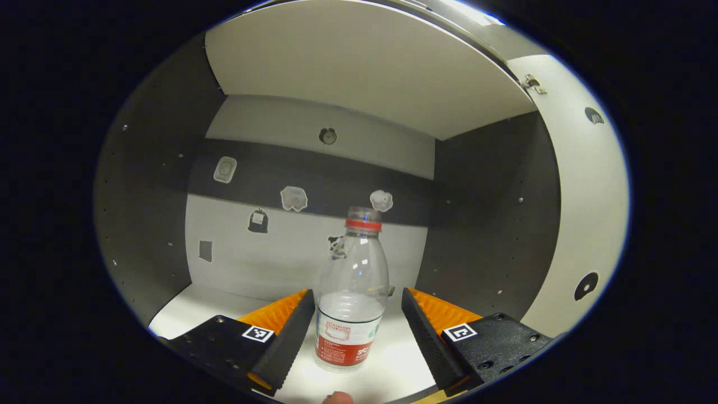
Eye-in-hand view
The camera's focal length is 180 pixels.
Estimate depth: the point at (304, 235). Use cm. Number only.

28.1

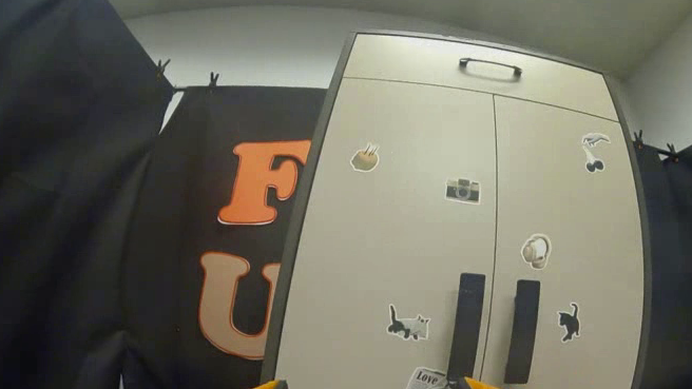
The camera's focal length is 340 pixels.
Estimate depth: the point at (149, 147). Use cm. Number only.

101.1

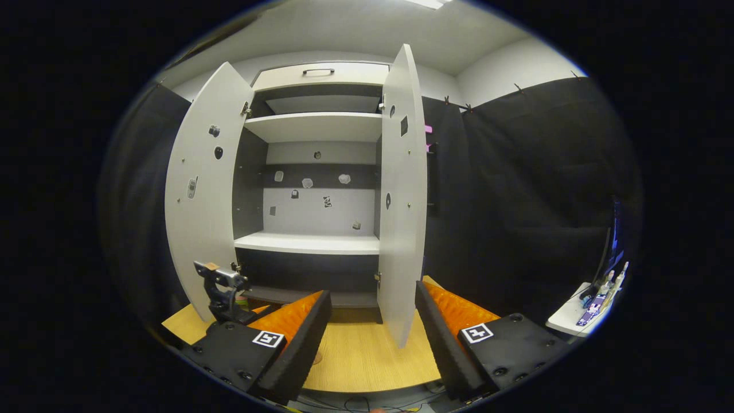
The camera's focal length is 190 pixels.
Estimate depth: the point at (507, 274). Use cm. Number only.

83.2

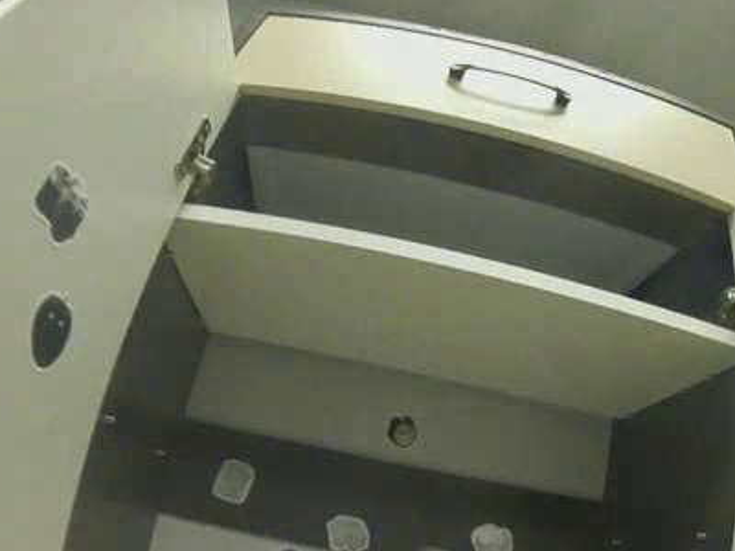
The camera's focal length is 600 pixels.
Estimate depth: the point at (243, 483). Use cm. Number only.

56.6

